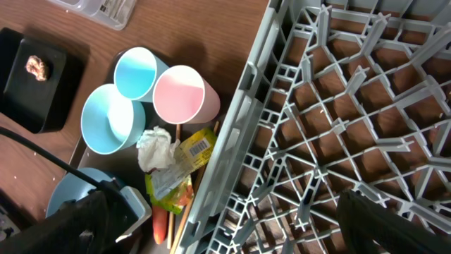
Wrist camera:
With x increasing to the right across the image, is the x-coordinate of the pale pink cup near (x=187, y=103) less than that of the light-blue cup near (x=113, y=115)? No.
Would shifting the light-blue cup near (x=113, y=115) to the left, in the camera's view, reduce its clearance from the pale pink cup near (x=187, y=103)? No.
